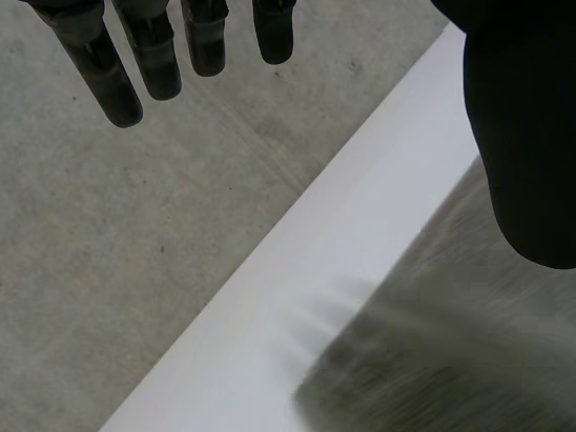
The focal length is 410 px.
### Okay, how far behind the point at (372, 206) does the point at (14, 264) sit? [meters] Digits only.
0.107

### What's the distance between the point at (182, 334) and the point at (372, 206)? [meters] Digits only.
0.340

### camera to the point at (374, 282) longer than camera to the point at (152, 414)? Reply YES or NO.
NO

